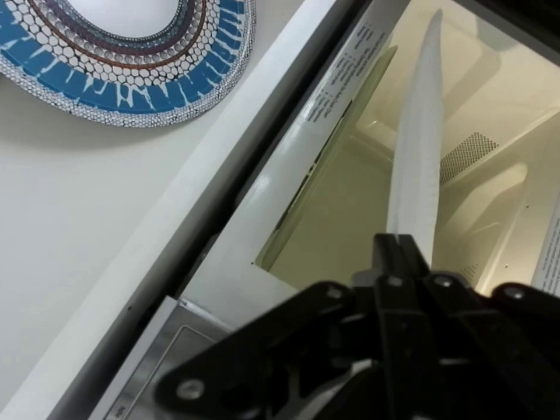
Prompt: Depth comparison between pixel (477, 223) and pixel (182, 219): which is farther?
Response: Pixel (477, 223).

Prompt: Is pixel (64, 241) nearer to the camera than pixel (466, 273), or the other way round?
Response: Pixel (466, 273).

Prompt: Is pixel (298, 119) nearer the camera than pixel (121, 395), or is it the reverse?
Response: Pixel (121, 395).

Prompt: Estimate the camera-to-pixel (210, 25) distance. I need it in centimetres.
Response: 69.5 cm.

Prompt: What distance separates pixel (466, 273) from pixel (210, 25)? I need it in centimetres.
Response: 53.8 cm.

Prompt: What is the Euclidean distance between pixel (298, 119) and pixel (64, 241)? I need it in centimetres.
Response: 42.7 cm.

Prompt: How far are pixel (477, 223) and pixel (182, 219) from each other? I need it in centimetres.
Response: 40.8 cm.

